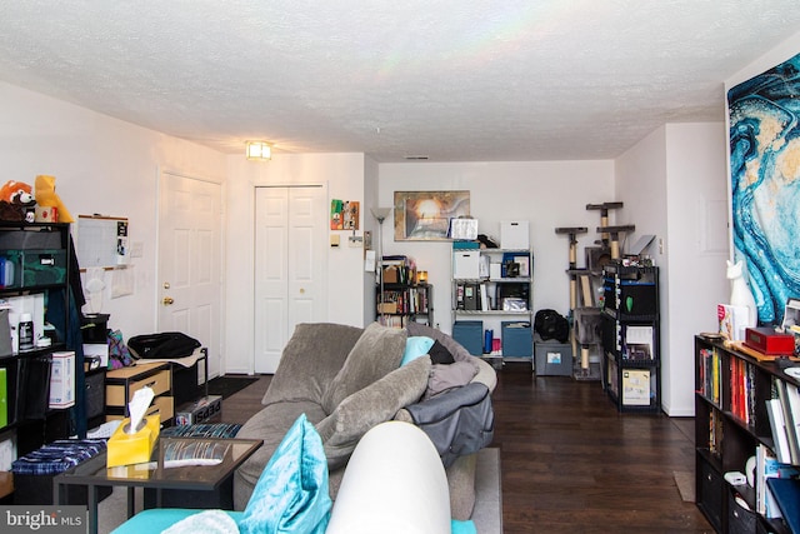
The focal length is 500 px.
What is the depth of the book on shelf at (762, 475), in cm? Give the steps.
Edge pixels: (766, 447), (768, 518)
Real size: about 31.8 cm
Size in the image = sqrt((768 - 766)^2 + (518 - 447)^2) = 71 px
Depth = focal length * real size / size in the image = 500 * 31.8 / 71 = 223.9 cm
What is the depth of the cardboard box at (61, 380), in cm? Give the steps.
Edge pixels: (61, 351), (61, 409)
Real size: about 36.3 cm
Size in the image = 409 - 351 = 58 px
Depth = focal length * real size / size in the image = 500 * 36.3 / 58 = 312.9 cm
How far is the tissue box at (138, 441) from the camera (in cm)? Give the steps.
Edge pixels: (129, 418), (129, 465)
Real size: about 19.5 cm
Size in the image = 465 - 418 = 47 px
Depth = focal length * real size / size in the image = 500 * 19.5 / 47 = 207.4 cm
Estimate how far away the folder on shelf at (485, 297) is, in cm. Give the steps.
Edge pixels: (484, 283), (486, 311)
Real size: about 34.8 cm
Size in the image = sqrt((486 - 484)^2 + (311 - 283)^2) = 28 px
Depth = focal length * real size / size in the image = 500 * 34.8 / 28 = 621.4 cm
